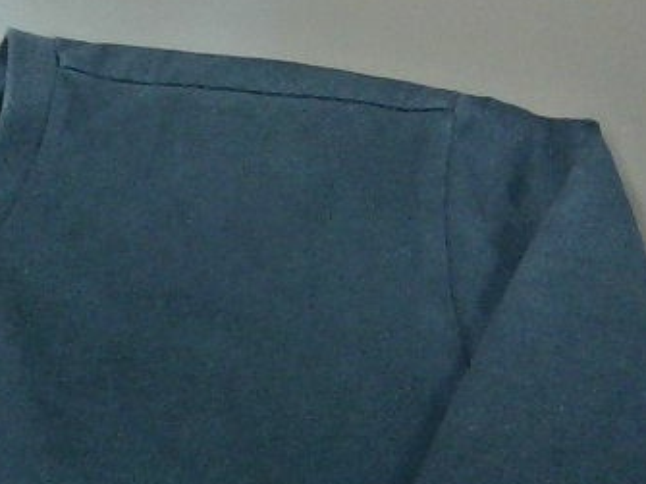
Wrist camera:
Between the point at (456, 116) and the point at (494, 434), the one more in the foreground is the point at (494, 434).
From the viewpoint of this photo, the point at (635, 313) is 24.6 cm away.
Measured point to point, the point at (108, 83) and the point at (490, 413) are 15.7 cm apart.
